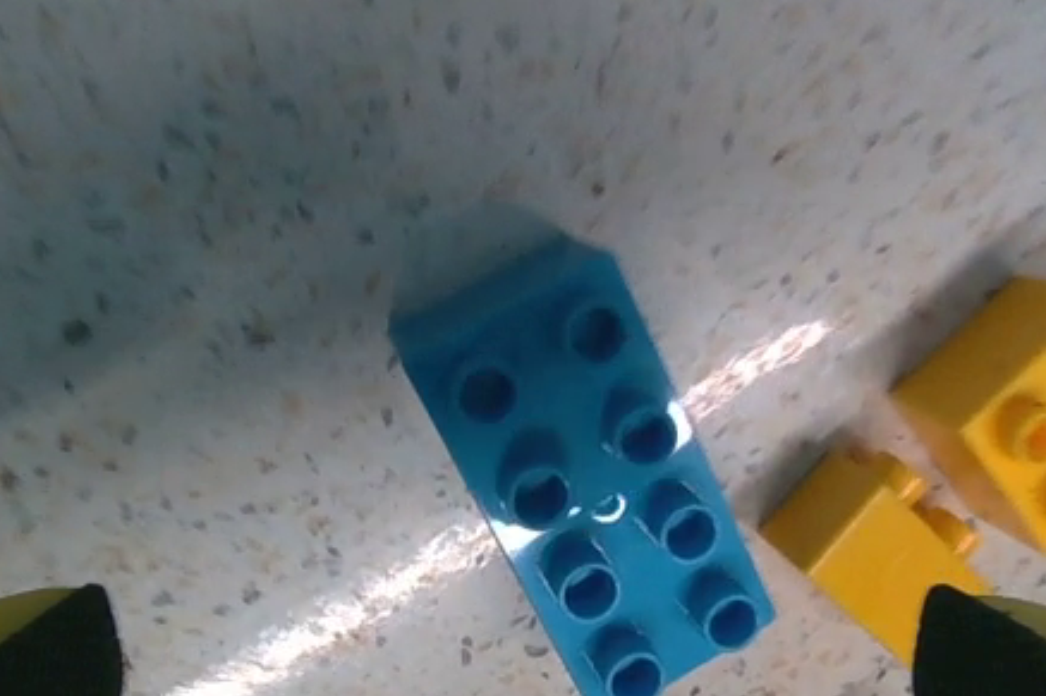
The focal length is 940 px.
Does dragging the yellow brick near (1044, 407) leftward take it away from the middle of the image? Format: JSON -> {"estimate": "no"}
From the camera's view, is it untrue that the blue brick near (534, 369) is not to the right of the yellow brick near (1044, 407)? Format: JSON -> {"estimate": "no"}
